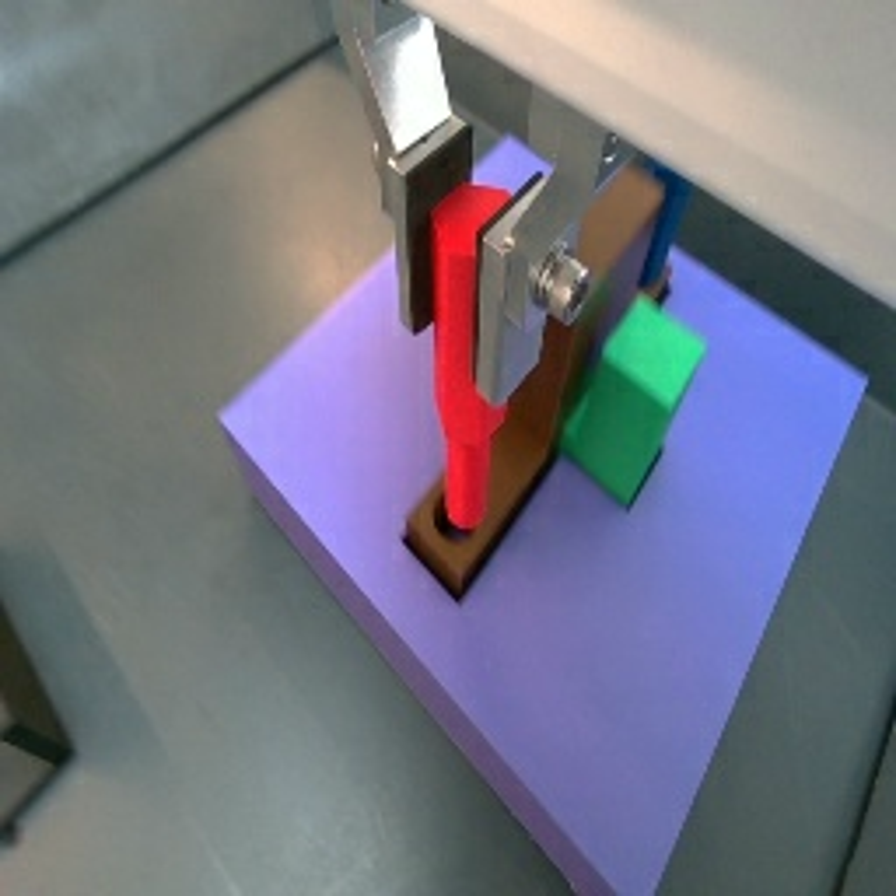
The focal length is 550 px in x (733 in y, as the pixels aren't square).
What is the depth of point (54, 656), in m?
0.264
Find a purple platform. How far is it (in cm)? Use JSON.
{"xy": [596, 670], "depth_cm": 21.2}
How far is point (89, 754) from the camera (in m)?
0.246
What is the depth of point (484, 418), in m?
0.171
